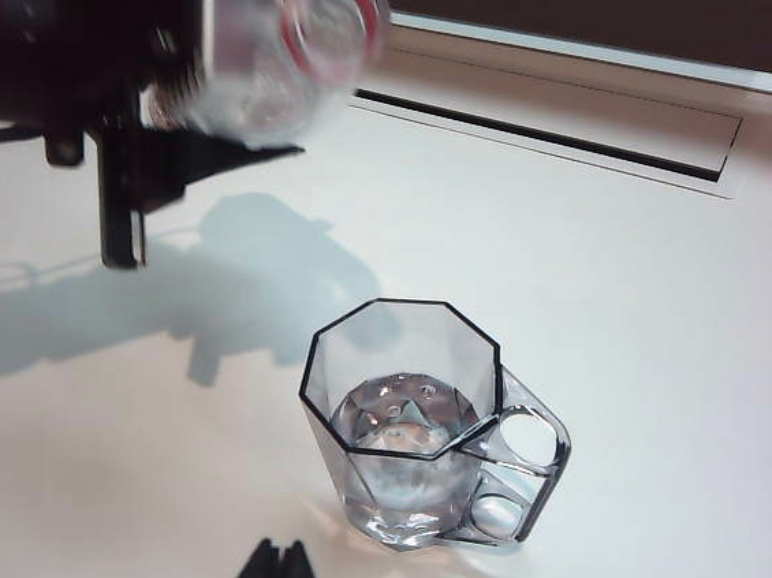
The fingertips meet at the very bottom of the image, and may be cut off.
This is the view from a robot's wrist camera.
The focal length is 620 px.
Question: The mug at (403, 409) within 10 centimetres of the fingers' ends? Yes or no?
Answer: No.

Question: Find the gripper-frame vertical offset from the pointing axis to the bottle at (287, 56). No need to be exact. Spell it out.
Answer: Five centimetres up.

Question: How deep is the bottle at (287, 56) relative to the fingertips, in the gripper's pointing direction? No need to be exact. Spell it out.
Answer: Fifteen centimetres.

